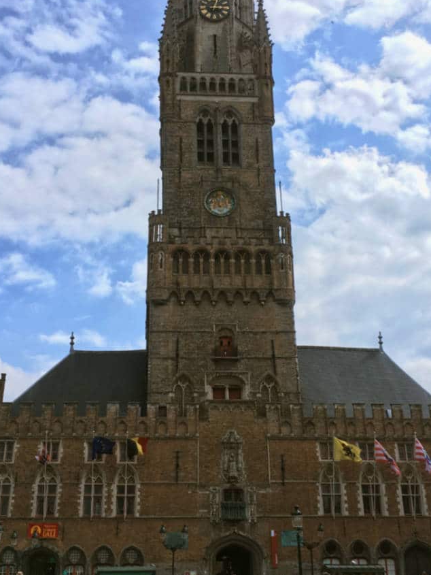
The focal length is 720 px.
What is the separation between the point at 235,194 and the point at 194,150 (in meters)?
4.83

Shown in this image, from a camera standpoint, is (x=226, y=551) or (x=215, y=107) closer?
(x=226, y=551)

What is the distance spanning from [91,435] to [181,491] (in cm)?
650

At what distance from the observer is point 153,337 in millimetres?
48425

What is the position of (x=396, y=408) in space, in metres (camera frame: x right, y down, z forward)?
(11.97, 7.96, 48.40)

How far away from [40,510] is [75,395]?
8033 mm

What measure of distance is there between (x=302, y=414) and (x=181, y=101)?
26.0 m

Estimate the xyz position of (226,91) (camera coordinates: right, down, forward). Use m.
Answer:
(0.90, -15.65, 57.01)

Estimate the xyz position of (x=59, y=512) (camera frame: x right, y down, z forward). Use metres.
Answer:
(-9.26, 13.28, 43.88)

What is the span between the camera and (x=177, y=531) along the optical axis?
1718 inches

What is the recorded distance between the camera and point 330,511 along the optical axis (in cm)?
4512

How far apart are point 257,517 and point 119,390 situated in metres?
12.6

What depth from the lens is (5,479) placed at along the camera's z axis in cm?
4466

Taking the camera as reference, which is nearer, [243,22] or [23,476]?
[23,476]

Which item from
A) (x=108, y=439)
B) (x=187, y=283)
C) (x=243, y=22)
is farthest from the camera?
(x=243, y=22)

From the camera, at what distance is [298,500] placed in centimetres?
4495

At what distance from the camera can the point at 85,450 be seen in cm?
4528

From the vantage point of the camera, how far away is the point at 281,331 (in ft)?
161

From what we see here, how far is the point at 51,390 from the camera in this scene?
49311mm

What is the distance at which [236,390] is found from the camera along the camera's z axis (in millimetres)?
47823

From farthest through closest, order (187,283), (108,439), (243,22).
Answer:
(243,22) → (187,283) → (108,439)

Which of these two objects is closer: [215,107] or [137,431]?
[137,431]

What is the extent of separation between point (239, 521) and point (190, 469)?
4.18 meters
